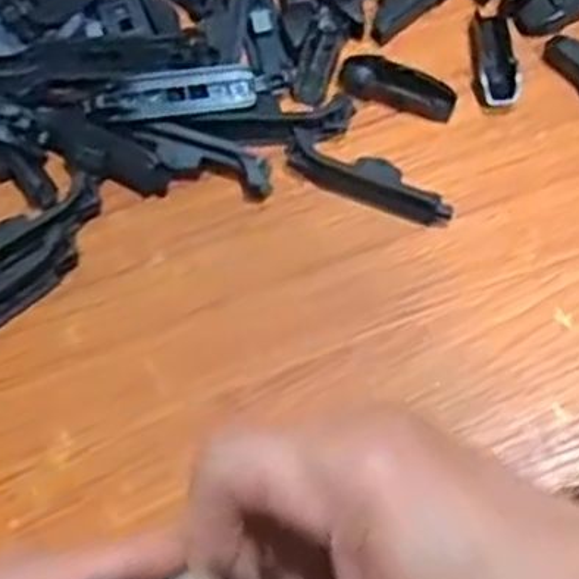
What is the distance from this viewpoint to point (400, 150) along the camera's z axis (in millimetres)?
436

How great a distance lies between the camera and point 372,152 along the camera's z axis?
438mm

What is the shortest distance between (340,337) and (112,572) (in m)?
0.175

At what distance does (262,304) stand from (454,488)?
6.94 inches

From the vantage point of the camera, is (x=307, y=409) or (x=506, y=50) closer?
(x=307, y=409)

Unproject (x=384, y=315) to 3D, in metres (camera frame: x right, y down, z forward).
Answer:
(0.039, 0.011, 0.407)

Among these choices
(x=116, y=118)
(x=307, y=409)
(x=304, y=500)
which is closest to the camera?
(x=304, y=500)

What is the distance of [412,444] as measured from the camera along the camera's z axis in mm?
259

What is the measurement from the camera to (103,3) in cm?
45.5

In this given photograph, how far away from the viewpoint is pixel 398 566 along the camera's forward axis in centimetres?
24.9

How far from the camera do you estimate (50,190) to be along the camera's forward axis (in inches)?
17.14

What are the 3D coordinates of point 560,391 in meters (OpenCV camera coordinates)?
(0.107, 0.040, 0.387)

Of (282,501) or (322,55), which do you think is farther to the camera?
(322,55)

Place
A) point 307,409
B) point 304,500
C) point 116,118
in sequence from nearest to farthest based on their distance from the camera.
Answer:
1. point 304,500
2. point 307,409
3. point 116,118

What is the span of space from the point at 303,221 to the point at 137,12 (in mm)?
127

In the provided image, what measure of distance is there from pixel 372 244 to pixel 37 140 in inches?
5.83

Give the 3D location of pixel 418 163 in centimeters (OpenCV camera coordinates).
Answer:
(5.6, -5.5, 43.2)

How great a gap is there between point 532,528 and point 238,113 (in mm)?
239

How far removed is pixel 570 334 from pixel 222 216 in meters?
0.154

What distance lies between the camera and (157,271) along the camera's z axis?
42.3 centimetres

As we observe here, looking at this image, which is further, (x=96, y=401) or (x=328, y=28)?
(x=328, y=28)

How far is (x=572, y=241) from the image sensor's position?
1.339 ft

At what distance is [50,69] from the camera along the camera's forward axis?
42.6cm
